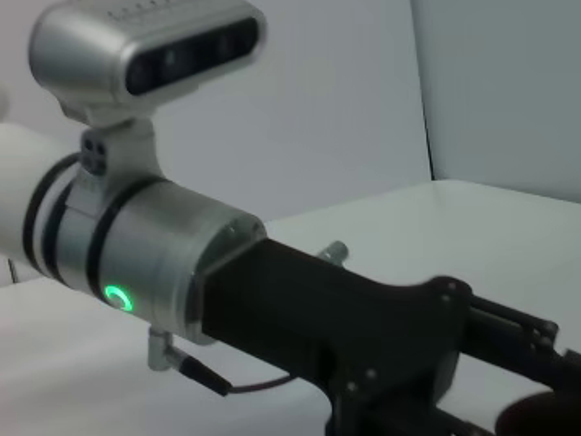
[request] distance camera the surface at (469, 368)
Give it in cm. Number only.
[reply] 51.3
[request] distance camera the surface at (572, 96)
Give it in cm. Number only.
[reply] 79.5
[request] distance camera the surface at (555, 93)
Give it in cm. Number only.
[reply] 81.3
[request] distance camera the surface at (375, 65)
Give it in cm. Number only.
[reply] 95.1
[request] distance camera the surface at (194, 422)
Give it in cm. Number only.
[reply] 50.6
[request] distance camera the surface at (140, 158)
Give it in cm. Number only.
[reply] 40.1
